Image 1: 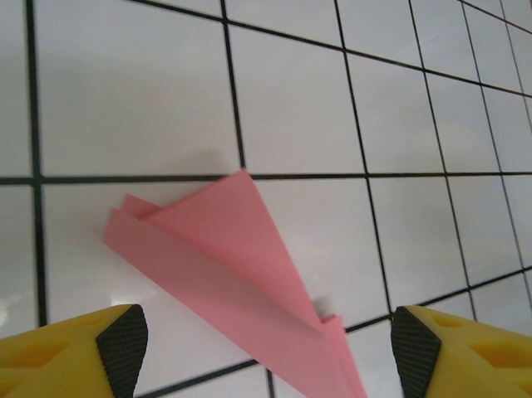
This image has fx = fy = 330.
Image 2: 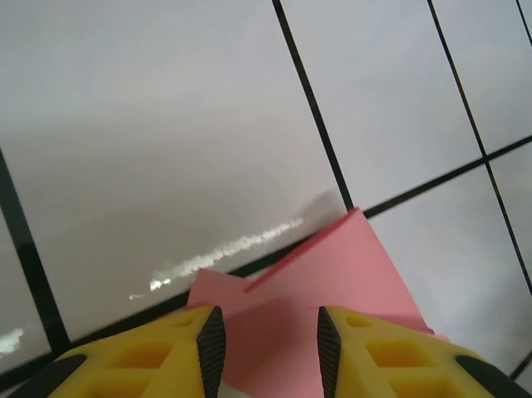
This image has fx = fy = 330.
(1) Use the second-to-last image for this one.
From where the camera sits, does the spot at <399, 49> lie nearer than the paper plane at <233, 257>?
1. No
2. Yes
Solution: 1
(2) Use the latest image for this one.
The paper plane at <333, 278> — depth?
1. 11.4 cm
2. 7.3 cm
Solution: 1
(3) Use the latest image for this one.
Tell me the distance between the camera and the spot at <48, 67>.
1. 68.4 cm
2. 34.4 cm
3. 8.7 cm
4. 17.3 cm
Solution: 3
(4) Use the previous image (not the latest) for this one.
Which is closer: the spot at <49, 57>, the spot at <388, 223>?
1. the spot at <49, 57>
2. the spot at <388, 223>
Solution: 1
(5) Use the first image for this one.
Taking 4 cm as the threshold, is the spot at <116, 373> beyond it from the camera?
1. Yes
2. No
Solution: 1
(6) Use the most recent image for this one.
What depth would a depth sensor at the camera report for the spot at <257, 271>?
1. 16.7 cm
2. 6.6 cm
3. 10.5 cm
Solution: 3
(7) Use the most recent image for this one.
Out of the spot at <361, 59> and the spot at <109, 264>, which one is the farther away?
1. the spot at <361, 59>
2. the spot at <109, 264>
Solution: 1
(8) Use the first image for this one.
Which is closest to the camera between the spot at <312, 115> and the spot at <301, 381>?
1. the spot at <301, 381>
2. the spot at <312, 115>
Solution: 1
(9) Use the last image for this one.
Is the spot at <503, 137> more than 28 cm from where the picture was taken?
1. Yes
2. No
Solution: 2
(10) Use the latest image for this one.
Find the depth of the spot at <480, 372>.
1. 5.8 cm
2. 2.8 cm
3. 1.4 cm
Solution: 1
